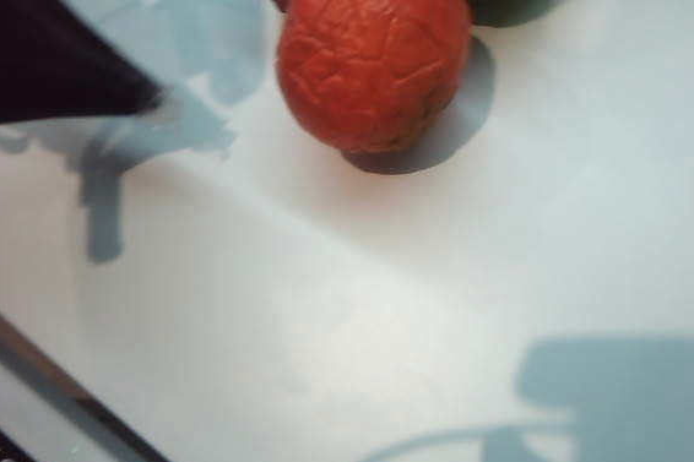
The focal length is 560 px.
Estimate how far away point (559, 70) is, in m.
0.243
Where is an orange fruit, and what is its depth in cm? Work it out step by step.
Position in the image: (368, 68)
Endpoints: (277, 76), (459, 76)
Apparent span = 459 - 277 = 182 px
True span ~ 6.7 cm
Distance = focal length * true span / apparent span = 560 * 6.7 / 182 = 20.6 cm
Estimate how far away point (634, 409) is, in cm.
21.7
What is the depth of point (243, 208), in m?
0.265
